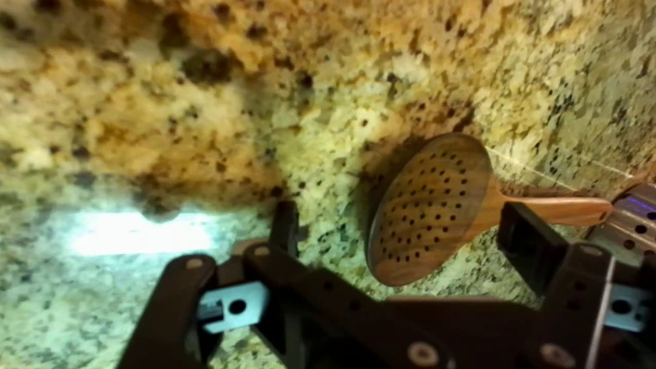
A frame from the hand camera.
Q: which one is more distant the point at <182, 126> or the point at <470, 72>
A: The point at <470, 72>.
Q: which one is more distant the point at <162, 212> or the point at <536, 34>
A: The point at <536, 34>.
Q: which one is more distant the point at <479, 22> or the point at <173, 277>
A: The point at <479, 22>.
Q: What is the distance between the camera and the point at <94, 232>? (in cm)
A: 12.2 cm.
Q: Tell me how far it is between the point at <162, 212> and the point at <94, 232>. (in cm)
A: 2.1 cm.
